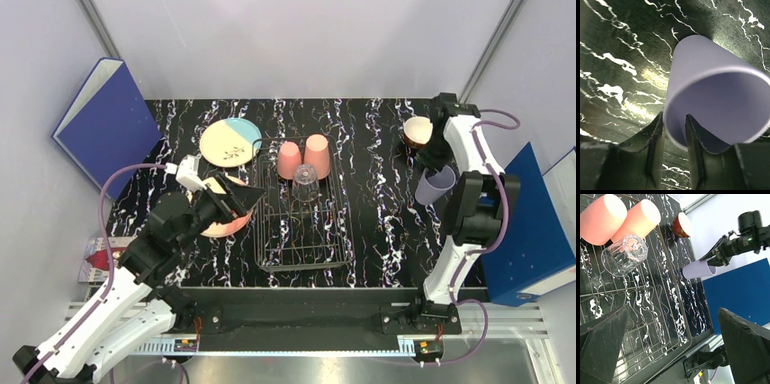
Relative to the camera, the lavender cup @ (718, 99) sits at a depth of 7.1 inches.
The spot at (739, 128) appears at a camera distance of 5.8 inches.
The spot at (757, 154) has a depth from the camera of 1.3 inches.
